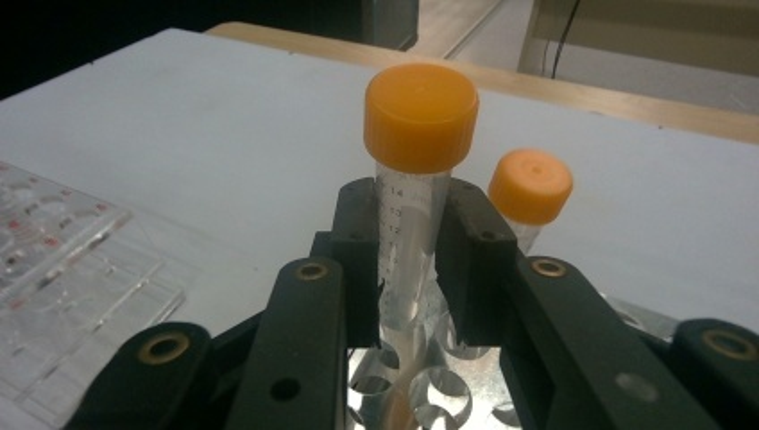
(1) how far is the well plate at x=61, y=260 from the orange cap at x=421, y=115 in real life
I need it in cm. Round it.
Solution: 17 centimeters
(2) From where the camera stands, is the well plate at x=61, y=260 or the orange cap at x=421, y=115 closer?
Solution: the orange cap
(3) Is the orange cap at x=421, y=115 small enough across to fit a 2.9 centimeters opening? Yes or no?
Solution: yes
